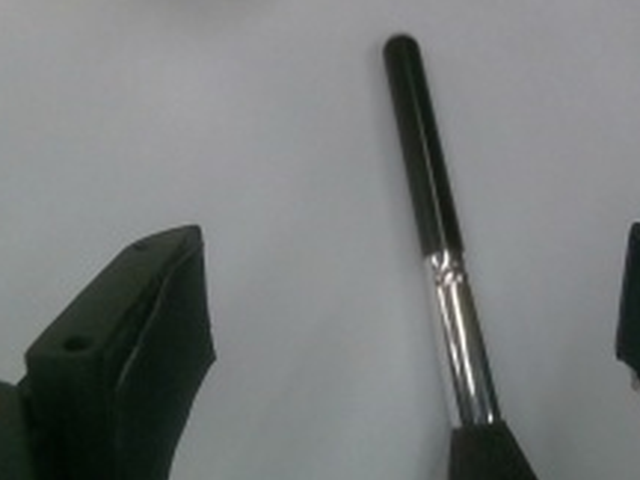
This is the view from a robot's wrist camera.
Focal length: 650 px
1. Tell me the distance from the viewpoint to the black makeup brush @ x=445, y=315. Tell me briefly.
Roughly 17.6 cm from the viewpoint.
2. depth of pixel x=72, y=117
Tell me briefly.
I'd estimate 19.6 cm.
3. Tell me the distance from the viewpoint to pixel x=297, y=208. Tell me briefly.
Its depth is about 19.0 cm.
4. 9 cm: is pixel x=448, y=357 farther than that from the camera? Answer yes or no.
Yes
